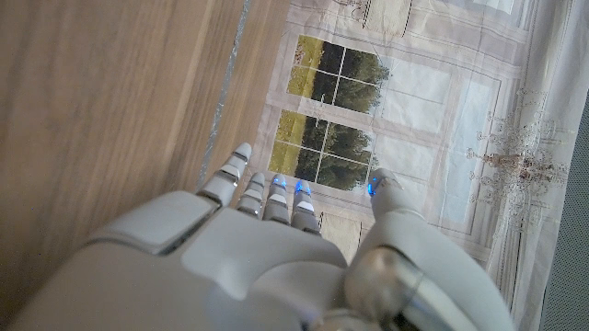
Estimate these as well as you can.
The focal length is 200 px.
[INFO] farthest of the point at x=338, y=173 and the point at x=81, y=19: The point at x=338, y=173.
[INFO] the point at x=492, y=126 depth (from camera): 22 inches.
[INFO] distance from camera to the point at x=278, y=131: 21 inches.
